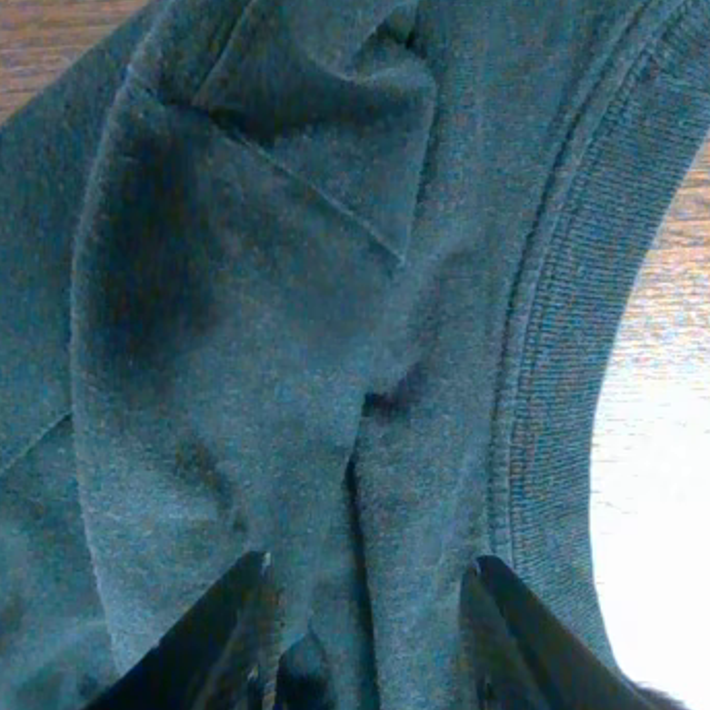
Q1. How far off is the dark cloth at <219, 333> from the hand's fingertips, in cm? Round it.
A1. 8 cm

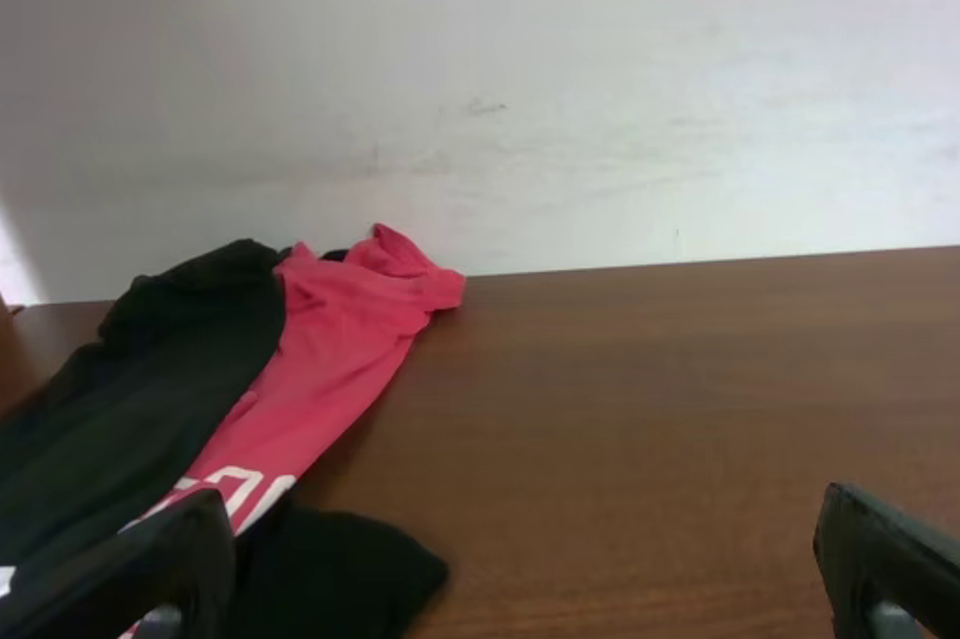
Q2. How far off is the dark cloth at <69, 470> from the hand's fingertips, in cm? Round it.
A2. 34 cm

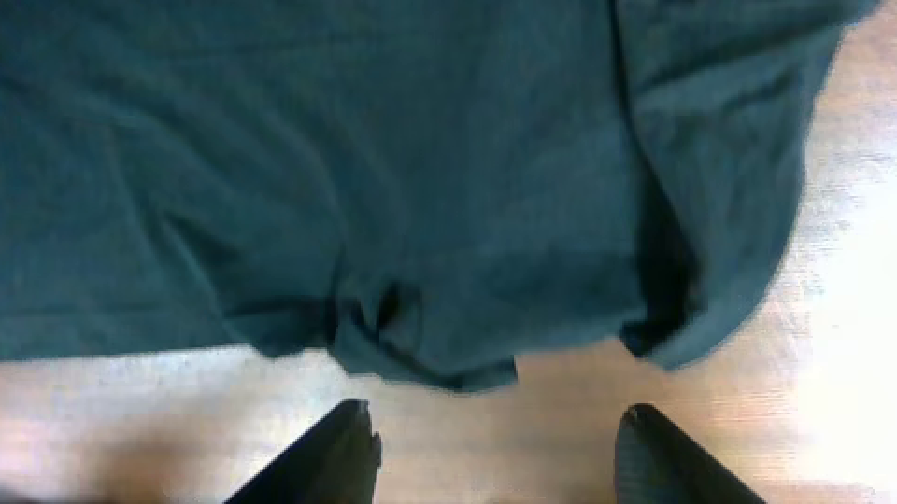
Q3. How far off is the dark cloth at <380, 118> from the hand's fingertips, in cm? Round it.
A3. 20 cm

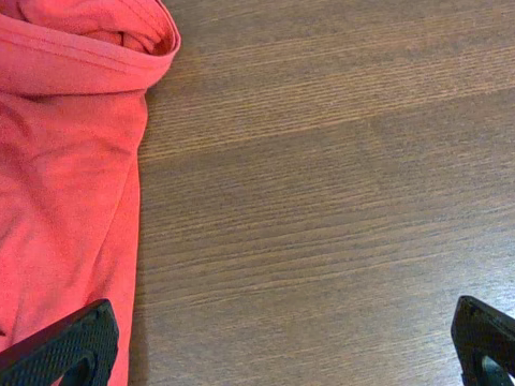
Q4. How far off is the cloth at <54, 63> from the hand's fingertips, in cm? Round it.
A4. 22 cm

